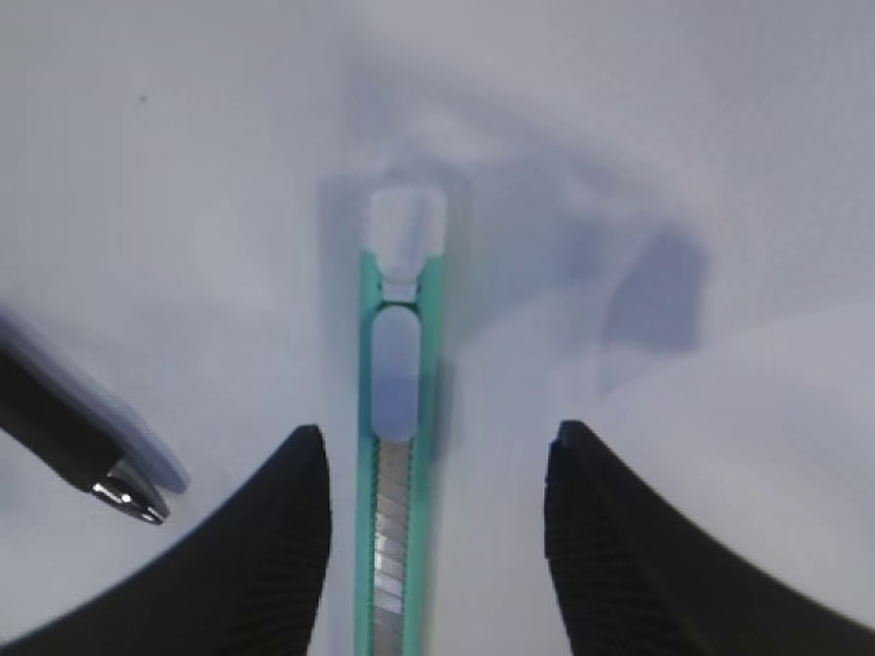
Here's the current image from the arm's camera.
**In which direction and by how much should the end effector translate sideways to align with the pen @ (44, 416) (centimetres)?**
Left by 8.0 cm.

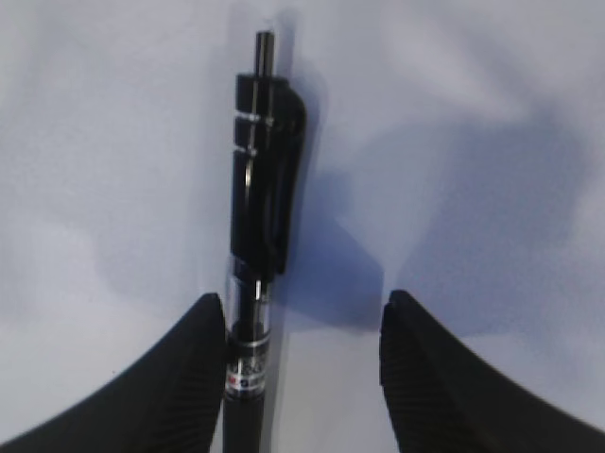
**In which direction and by how much should the end effector translate sideways to align with the black pen @ (269, 117) (centimetres)?**
Left by 0.6 cm.

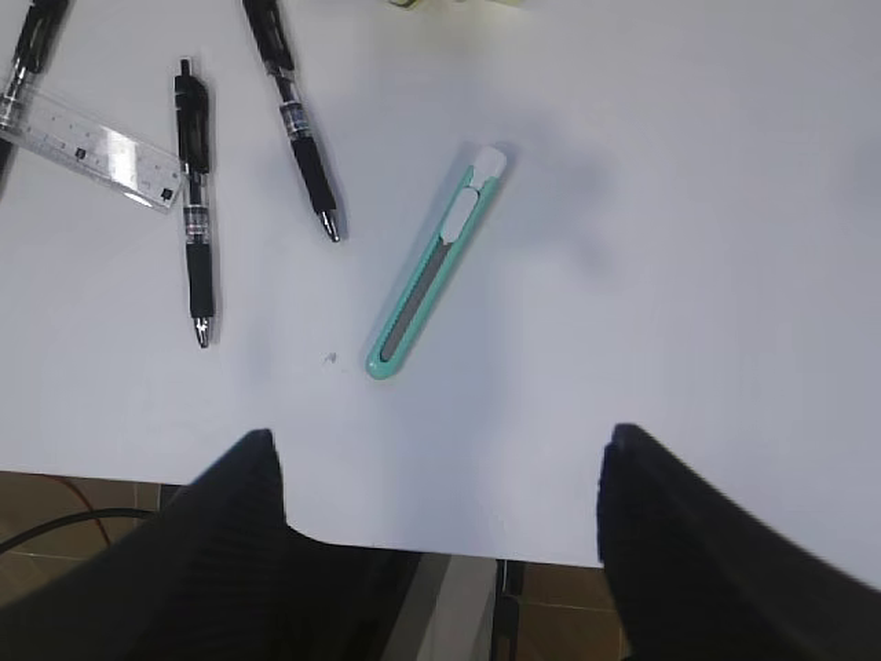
**In which direction and by how much should the end effector translate sideways to align with the black pen @ (37, 21) (centimetres)?**
Left by 20.4 cm.

